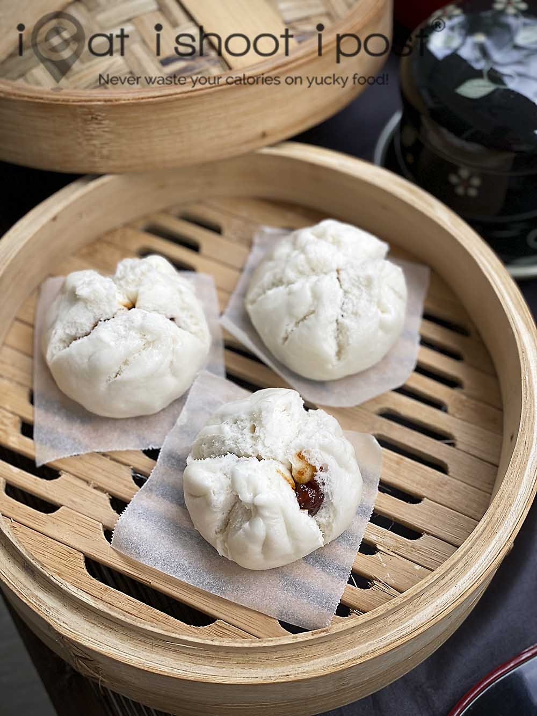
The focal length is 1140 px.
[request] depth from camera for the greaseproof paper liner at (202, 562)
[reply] 40.0 cm
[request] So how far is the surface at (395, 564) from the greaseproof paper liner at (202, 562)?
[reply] 6.9 cm
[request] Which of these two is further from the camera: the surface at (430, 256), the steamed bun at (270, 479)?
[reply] the surface at (430, 256)
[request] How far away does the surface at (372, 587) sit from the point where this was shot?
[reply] 40.2 cm
